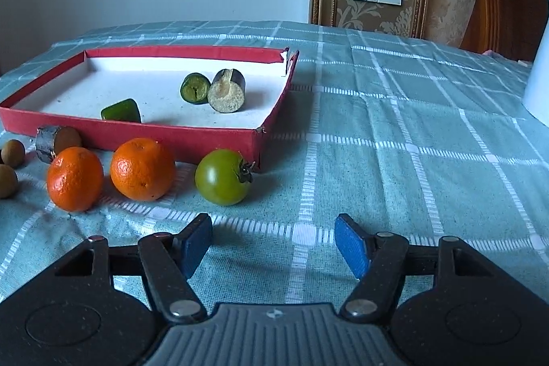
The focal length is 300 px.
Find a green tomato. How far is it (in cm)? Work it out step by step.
Position in the image: (222, 176)
Edge pixels: (214, 203), (232, 150)
Apparent span = √((232 − 214)² + (203 − 150)²) = 56 px
Actual span ≈ 3.4 cm
Distance from the camera = focal length × actual span ÷ apparent span = 300 × 3.4 ÷ 56 = 18.2 cm
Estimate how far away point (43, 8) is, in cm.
74.5
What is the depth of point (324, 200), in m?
0.191
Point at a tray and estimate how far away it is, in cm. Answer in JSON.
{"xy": [70, 94], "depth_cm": 32.1}
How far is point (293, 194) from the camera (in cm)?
19.7
